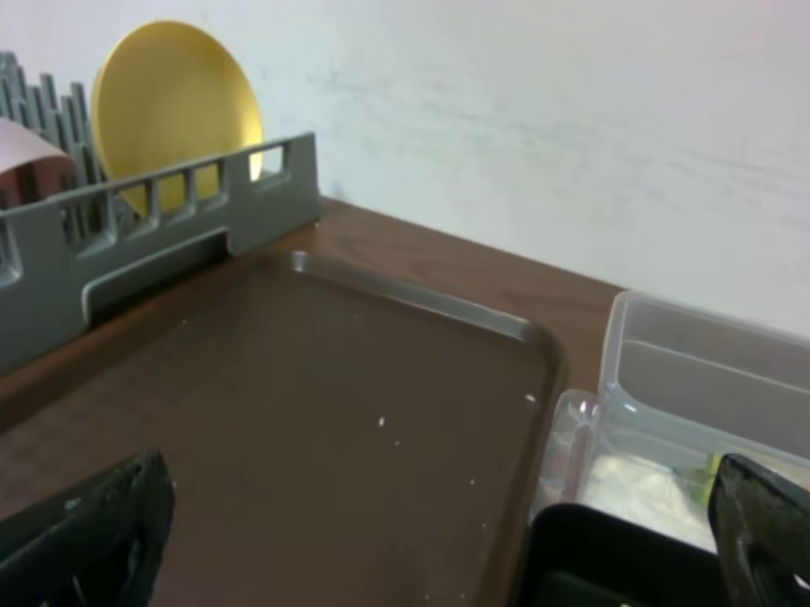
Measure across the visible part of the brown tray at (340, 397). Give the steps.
True span ≈ 32.5 cm
Opposite edges: (12, 429), (545, 429)
Span in the image = 545 - 12 = 533 px
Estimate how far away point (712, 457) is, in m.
0.292
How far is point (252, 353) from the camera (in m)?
0.403
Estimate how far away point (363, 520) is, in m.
0.293
